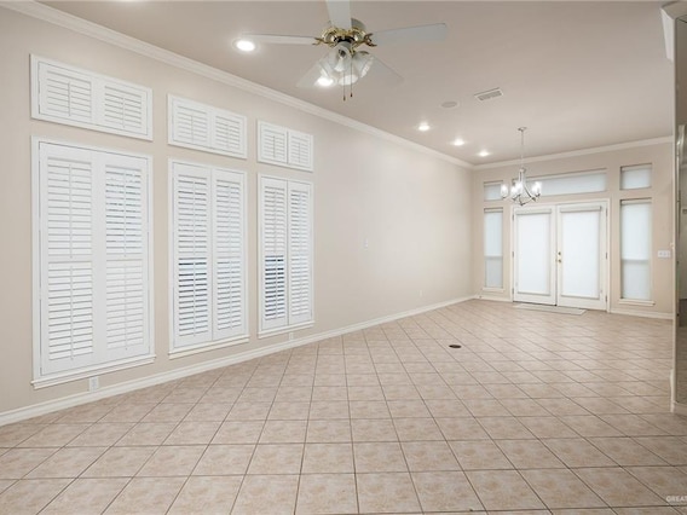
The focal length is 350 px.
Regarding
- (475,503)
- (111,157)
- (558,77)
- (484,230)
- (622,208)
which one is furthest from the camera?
(484,230)

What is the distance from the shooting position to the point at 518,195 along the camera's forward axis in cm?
610

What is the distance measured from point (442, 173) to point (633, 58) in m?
4.07

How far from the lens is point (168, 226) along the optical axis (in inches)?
140

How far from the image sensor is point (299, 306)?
4704mm

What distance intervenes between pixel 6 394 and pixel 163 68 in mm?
3149

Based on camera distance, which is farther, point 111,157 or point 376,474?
point 111,157

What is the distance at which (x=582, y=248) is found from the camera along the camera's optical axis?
282 inches

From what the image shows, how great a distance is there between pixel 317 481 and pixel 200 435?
1.01 metres

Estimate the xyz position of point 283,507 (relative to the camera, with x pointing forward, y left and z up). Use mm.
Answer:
(1841, 313, -1305)

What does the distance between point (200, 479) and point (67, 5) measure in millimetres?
3656

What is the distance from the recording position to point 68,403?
2.99 m

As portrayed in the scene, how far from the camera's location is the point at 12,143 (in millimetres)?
2754

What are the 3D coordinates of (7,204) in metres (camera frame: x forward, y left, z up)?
(2.74, 2.58, 0.40)

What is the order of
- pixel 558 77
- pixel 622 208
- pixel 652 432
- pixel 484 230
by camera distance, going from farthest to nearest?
pixel 484 230 → pixel 622 208 → pixel 558 77 → pixel 652 432

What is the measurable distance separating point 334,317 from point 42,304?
330 centimetres

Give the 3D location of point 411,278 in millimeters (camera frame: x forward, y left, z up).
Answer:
(6701, -1305, -406)

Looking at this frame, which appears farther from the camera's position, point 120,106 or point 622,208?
point 622,208

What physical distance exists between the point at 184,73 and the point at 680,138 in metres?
4.53

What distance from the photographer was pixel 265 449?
2.37 metres

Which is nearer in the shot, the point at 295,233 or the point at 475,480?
the point at 475,480

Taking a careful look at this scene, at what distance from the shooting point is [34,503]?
6.20ft

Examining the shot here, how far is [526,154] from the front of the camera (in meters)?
7.40
